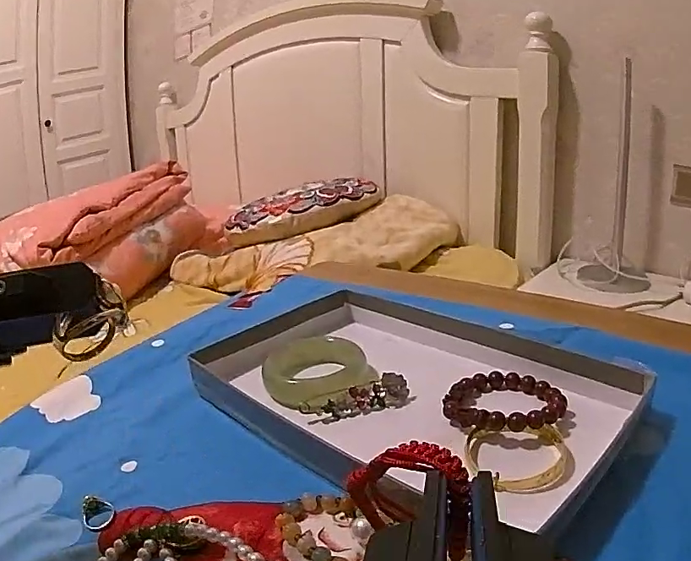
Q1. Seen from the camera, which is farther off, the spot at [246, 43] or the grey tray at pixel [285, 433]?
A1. The spot at [246, 43]

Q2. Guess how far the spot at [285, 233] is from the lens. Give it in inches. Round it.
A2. 43 in

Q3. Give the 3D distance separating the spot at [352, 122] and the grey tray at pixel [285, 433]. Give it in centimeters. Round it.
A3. 119 cm

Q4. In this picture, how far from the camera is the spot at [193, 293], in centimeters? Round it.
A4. 115 cm

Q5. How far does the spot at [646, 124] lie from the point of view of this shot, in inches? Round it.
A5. 36 in

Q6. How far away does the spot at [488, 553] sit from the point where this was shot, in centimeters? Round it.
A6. 8 cm

